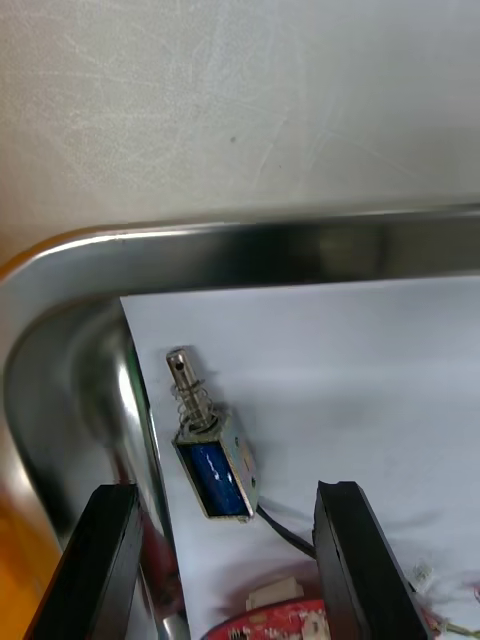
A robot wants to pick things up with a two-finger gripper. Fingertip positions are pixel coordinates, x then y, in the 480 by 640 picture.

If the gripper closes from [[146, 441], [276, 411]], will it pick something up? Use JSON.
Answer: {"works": true}

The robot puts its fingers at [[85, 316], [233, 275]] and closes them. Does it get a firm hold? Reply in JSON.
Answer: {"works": false, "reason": "misses"}

